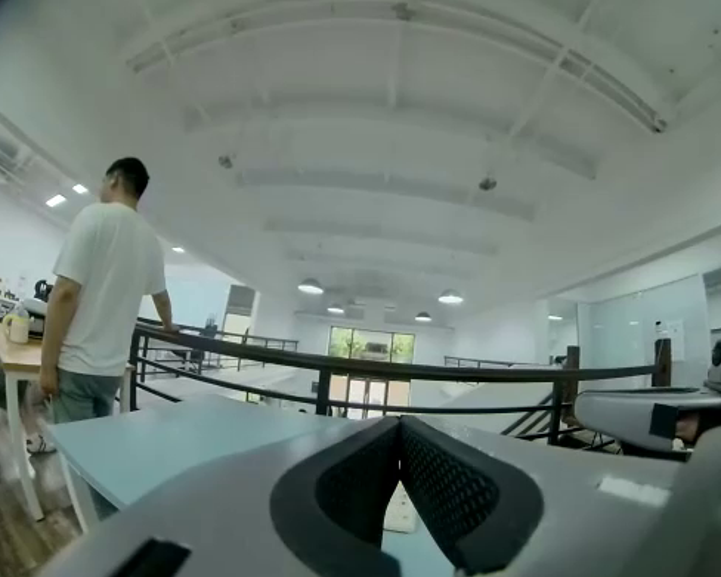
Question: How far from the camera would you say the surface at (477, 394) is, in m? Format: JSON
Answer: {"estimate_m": 2.32}

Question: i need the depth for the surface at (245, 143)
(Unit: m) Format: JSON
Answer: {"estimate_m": 3.14}

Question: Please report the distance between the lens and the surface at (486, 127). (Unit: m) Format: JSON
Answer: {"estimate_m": 2.17}

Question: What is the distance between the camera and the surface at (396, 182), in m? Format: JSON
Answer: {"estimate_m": 3.64}

